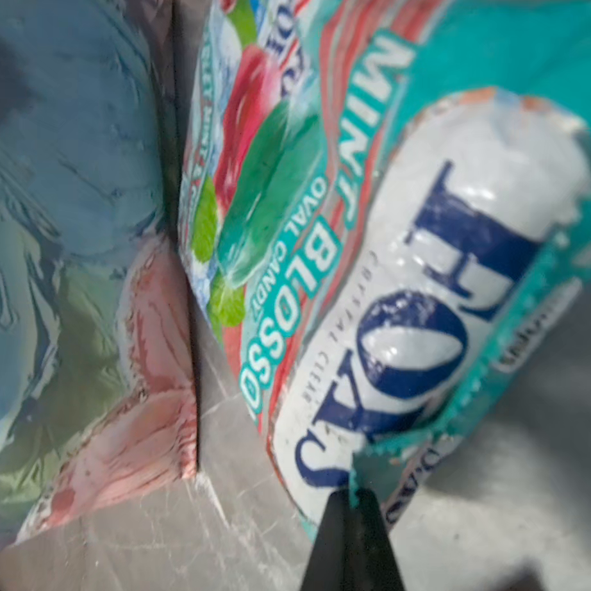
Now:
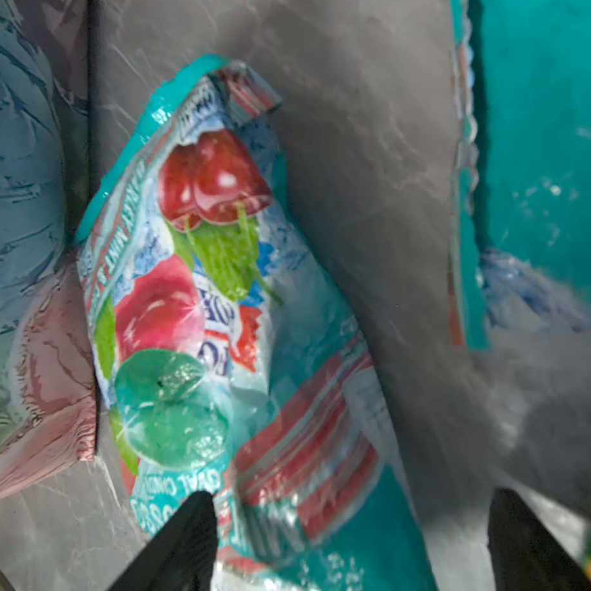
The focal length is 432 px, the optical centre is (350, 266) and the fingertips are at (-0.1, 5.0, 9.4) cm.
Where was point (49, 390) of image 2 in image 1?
[153, 360]
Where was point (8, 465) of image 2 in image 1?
[117, 442]
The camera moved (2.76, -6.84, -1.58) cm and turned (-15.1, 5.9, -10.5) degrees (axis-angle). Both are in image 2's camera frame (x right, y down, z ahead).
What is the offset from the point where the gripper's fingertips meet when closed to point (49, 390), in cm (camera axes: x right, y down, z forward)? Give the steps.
Same point in image 1: (153, 360)
Lens distortion: small
Corrected for the turn = (153, 360) rotated by (15.1, -5.9, 10.5) degrees = (95, 204)
Disparity in y = 204 - 390 = -186 px
Pixels from centre = 204 - 266 = -62 px
Depth = (focal length * move down - pixels from centre * move ahead) / disparity = (432 * (-6.84) - (-62) * (-1.58)) / (-186) = (-2954.88 - 97.96) / (-186) = -3052.84 / (-186) = 16.4 cm
Right of the camera ~ -11.4 cm
Down from the camera ~ 4.4 cm
From the fingertips = (right, down, depth) - fingertips = (-11.4, 4.4, 16.4) - (-0.1, 5.0, 9.4) = (-11.3, -0.6, 7.0) cm
Between the fingers? no
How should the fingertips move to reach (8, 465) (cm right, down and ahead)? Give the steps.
Same point in image 1: (117, 442)
Lens distortion: small
Corrected for the turn = (117, 442) rotated by (15.1, -5.9, 10.5) degrees = (53, 279)
Disparity in y = 279 - 465 = -186 px
Pixels from centre = 279 - 266 = 13 px
Depth = (focal length * move down - pixels from centre * move ahead) / disparity = (432 * (-6.84) - 13 * (-1.58)) / (-186) = (-2954.88 - (-20.54)) / (-186) = -2934.34 / (-186) = 15.8 cm
Right of the camera ~ -12.5 cm
Down from the camera ~ 6.8 cm
From the fingertips = (right, down, depth) - fingertips = (-12.5, 6.8, 15.8) - (-0.1, 5.0, 9.4) = (-12.4, 1.8, 6.4) cm
Between the fingers? no
